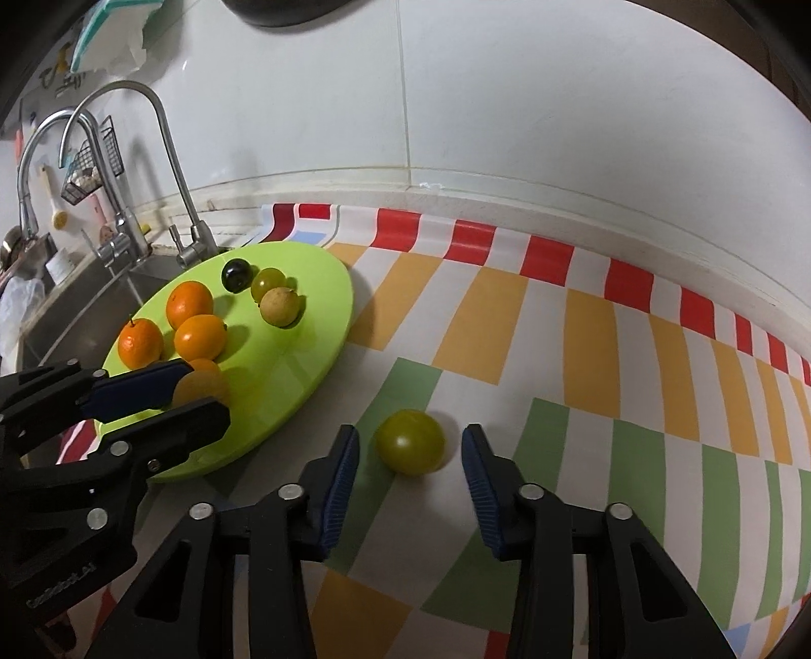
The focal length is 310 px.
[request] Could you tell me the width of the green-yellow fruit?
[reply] 2.9 centimetres.
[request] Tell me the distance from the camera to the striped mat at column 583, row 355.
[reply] 16.9 centimetres.
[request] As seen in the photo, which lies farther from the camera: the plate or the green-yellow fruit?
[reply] The plate.
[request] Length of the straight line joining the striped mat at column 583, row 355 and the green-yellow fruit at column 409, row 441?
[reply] 12.1 centimetres.
